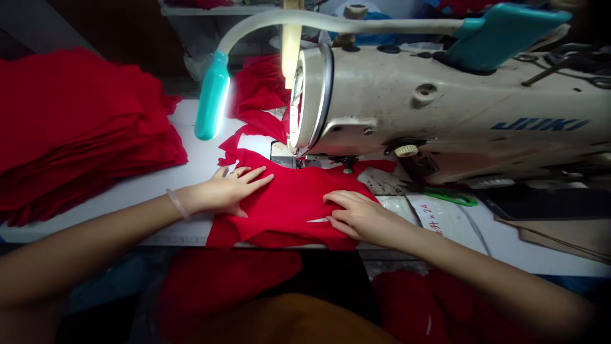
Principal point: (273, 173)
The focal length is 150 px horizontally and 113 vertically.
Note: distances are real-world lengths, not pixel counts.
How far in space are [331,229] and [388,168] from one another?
225 millimetres

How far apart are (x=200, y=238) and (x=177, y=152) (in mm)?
233

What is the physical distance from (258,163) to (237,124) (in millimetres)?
171

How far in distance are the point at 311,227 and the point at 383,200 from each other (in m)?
0.168

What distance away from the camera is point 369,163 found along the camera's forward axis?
34.1cm

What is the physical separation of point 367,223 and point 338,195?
0.063 m

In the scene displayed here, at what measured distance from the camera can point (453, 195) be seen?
11.52 inches

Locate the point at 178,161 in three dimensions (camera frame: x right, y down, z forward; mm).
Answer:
(-208, -35, 327)

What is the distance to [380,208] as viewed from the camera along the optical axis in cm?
22.0

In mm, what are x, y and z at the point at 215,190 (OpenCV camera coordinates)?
(-80, 32, 205)

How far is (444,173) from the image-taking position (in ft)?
0.852

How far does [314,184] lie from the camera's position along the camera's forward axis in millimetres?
303

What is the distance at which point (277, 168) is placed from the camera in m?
0.335

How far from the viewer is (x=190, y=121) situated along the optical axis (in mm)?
414

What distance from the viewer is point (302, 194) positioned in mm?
295

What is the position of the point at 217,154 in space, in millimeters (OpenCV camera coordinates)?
(-134, -60, 359)

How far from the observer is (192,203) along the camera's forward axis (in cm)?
18.1
